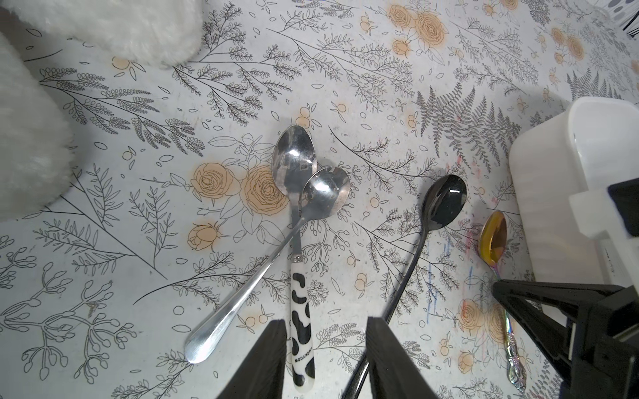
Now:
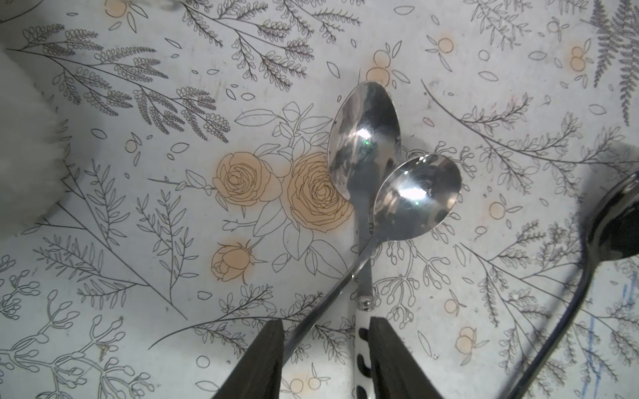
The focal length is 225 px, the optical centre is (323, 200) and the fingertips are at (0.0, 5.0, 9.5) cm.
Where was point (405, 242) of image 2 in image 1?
[322, 221]
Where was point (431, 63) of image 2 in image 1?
[333, 116]
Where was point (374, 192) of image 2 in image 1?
[301, 190]
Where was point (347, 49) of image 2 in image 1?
[283, 104]
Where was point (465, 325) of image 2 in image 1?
[359, 272]
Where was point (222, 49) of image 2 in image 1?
[200, 97]
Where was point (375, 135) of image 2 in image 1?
[301, 156]
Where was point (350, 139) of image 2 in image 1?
[284, 155]
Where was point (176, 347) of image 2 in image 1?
[157, 301]
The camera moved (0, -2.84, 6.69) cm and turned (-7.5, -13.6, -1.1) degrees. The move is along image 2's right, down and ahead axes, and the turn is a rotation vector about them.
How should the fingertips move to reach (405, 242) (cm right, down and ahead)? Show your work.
In image 1: (322, 221)
Lens distortion: small
With the camera's turn undone = (322, 221) rotated by (7.5, 13.6, 1.1) degrees = (376, 192)
Parallax in y = 192 - 242 = -50 px
Pixels from centre = 192 - 200 = -8 px
Depth = (focal length · move down - pixels from centre · move ahead) / parallax = (225 · (-2.84) - (-8) · 6.69) / (-50) = (-639 - (-53.52)) / (-50) = -585.48 / (-50) = 11.7 cm
Right of the camera ≈ 4.3 cm
Down from the camera ≈ 2.0 cm
From the fingertips = (right, down, depth) - fingertips = (4.3, 2.0, 11.7) - (0.0, 5.0, 9.5) = (4.3, -3.0, 2.2) cm
Between the fingers? no
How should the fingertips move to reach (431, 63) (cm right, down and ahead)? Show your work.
In image 1: (333, 116)
Lens distortion: small
With the camera's turn undone = (333, 116) rotated by (7.5, 13.6, 1.1) degrees = (393, 77)
Parallax in x = 393 - 431 = -38 px
Pixels from centre = 393 - 323 = 70 px
Depth = (focal length · move right - pixels from centre · move ahead) / parallax = (225 · 0 - 70 · 6.69) / (-38) = (0 - 468.3) / (-38) = -468.3 / (-38) = 12.3 cm
Right of the camera ≈ 5.9 cm
Down from the camera ≈ -7.1 cm
From the fingertips = (right, down, depth) - fingertips = (5.9, -7.1, 12.3) - (0.0, 5.0, 9.5) = (5.9, -12.1, 2.8) cm
Between the fingers? no
